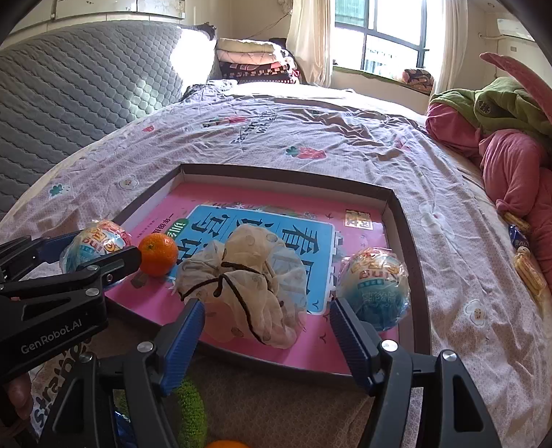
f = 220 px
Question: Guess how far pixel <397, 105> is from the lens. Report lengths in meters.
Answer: 1.164 m

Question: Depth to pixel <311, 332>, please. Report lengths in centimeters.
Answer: 14.3 cm

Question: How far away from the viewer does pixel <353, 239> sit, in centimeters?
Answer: 22.1 cm

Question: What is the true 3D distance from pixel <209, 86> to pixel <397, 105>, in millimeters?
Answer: 1148 mm

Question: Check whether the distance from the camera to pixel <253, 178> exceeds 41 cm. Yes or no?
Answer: no

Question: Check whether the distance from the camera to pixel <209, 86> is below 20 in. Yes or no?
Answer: no

